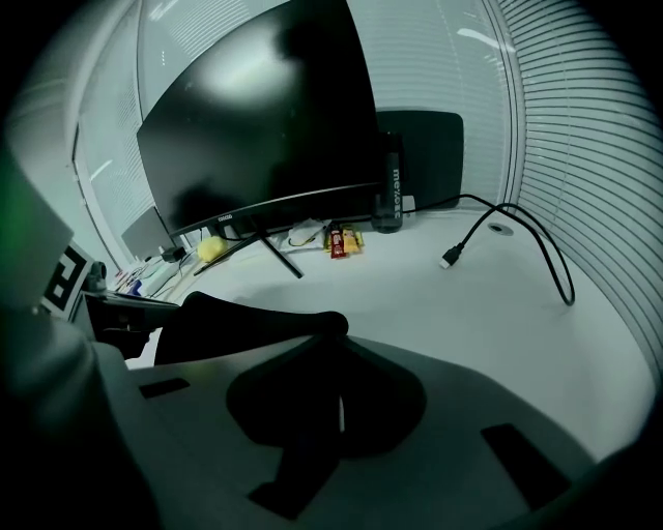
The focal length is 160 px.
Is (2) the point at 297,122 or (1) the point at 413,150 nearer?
(2) the point at 297,122

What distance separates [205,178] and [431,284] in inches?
17.53

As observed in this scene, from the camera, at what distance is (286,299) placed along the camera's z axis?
0.229 metres

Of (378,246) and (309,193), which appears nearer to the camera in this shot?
(309,193)

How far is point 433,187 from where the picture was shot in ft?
1.080

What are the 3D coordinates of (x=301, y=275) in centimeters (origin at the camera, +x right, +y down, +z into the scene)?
(-5.1, 2.2, 26.5)

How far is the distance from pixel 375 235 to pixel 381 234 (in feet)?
0.046

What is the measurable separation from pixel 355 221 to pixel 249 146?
0.292 m

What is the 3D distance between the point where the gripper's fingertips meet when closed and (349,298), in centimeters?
11.0

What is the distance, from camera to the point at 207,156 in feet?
0.695

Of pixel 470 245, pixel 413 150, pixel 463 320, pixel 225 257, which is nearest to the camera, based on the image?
pixel 463 320

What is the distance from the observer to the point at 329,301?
0.214 meters

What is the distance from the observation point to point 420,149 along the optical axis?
282mm

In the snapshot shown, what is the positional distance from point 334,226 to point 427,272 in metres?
0.235

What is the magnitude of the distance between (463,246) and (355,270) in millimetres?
175

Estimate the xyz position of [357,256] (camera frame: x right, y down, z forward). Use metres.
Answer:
(0.048, -0.012, 0.282)

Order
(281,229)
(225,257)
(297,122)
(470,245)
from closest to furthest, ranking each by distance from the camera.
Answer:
(297,122) → (470,245) → (225,257) → (281,229)

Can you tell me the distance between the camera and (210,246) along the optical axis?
1.129ft

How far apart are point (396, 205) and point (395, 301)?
200 mm

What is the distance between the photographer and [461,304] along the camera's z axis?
0.546 ft

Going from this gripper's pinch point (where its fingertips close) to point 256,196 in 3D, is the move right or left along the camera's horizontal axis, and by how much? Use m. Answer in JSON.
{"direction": "left", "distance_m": 0.125}

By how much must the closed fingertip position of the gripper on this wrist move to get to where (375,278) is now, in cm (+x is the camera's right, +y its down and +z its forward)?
(7.4, -2.8, 12.6)

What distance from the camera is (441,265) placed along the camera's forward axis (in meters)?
0.224

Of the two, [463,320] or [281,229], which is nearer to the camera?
[463,320]

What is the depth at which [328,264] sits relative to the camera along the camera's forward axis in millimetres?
277

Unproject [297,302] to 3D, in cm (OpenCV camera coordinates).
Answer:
(-5.0, 5.8, 22.1)

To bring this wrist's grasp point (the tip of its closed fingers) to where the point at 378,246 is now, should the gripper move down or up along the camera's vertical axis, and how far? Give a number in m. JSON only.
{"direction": "up", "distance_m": 0.084}
